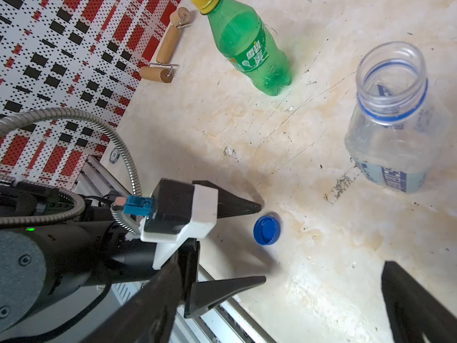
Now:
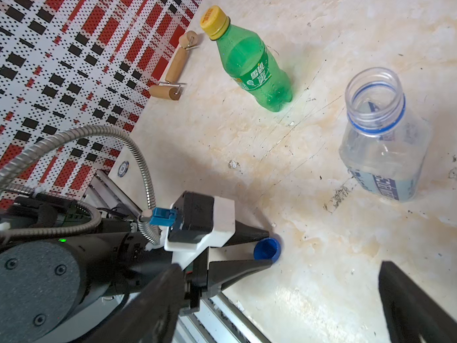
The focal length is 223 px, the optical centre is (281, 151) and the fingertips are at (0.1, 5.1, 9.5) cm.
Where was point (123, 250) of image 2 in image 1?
[107, 239]
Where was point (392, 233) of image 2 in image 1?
[397, 226]
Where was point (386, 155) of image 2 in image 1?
[398, 145]
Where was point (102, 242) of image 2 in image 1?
[82, 231]
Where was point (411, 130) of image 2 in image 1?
[423, 118]
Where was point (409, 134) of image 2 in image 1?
[420, 122]
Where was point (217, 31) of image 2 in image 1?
[208, 4]
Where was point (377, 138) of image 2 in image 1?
[389, 126]
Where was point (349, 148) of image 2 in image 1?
[357, 137]
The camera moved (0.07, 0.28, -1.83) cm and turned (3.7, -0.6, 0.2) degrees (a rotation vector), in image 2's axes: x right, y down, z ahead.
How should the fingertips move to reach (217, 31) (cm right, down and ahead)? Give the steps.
Match in image 1: (208, 4)
Lens distortion: small
With the camera's turn undone = (208, 4) rotated by (-3.7, 0.6, -0.2) degrees = (213, 25)
Parallax in y = 25 − 31 = -6 px, too small to triangulate
Estimated depth ≈ 25.5 cm
Right of the camera ≈ -7.4 cm
Down from the camera ≈ -12.8 cm
From the fingertips = (right, down, depth) − fingertips = (-7.4, -12.8, 25.5) − (0.1, 5.1, 9.5) = (-7.5, -17.9, 16.0) cm
Would the fingertips close on that exact spot? no
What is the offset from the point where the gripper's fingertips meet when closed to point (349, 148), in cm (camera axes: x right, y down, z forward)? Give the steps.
Match in image 1: (357, 137)
Lens distortion: small
With the camera's turn undone = (357, 137) rotated by (-3.7, 0.6, -0.2) degrees = (359, 151)
Parallax in x = 359 − 349 = 10 px
Pixels from centre = 359 − 281 = 78 px
Depth = (focal length × move right − pixels from centre × move ahead) / parallax = (223 × 0.07 − 78 × (-1.83)) / 10 = (15.61 − (-142.74)) / 10 = 158.35 / 10 = 15.8 cm
Right of the camera = (x − centre x) × depth / focal length = (349 − 281) × 15.8 / 223 = 4.8 cm
Down from the camera = (y − centre y) × depth / focal length = (148 − 151) × 15.8 / 223 = -0.2 cm
From the fingertips = (right, down, depth) − fingertips = (4.8, -0.2, 15.8) − (0.1, 5.1, 9.5) = (4.7, -5.3, 6.3) cm
Would the fingertips close on that exact spot? no
